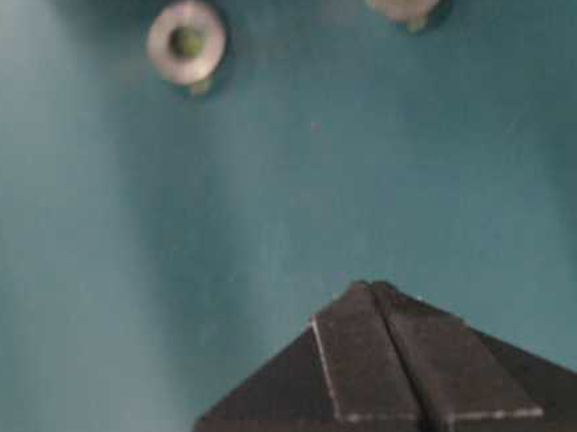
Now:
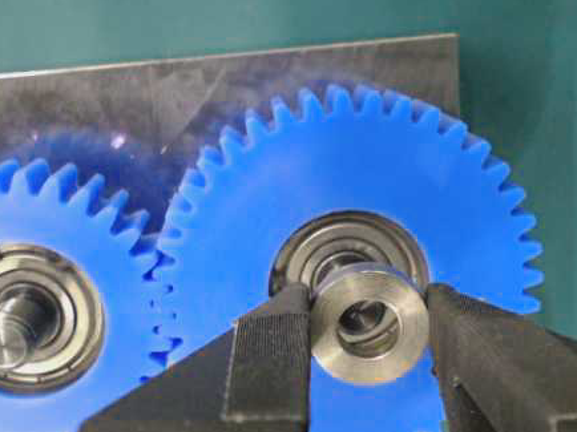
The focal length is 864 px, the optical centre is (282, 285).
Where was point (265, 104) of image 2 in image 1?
out of view
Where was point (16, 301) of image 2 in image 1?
out of view
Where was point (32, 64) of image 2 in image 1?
out of view
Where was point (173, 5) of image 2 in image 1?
out of view
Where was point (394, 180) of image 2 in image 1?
out of view
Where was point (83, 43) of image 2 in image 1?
out of view
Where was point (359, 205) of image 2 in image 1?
out of view
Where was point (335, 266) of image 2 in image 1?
out of view
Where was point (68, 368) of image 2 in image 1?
out of view
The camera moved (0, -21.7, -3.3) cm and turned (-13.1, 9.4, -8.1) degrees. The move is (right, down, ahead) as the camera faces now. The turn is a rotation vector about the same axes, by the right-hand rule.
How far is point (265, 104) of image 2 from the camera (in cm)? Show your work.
Match in image 1: out of view, so can't triangulate
Depth by eye ~ 21.8 cm
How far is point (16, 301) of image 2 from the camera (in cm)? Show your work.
Match in image 1: out of view, so can't triangulate
Depth by eye ~ 18.5 cm
